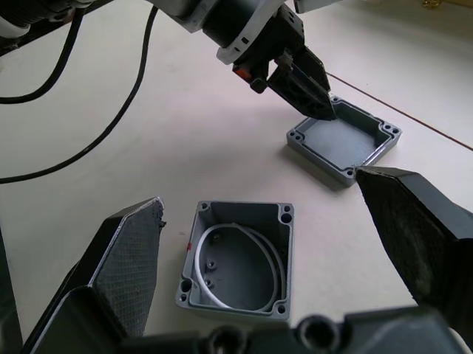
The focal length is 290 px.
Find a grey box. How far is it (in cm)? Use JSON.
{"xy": [235, 268], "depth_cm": 22.0}
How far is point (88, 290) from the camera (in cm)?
6.0
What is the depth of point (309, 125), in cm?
29.2
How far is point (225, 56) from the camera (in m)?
0.230
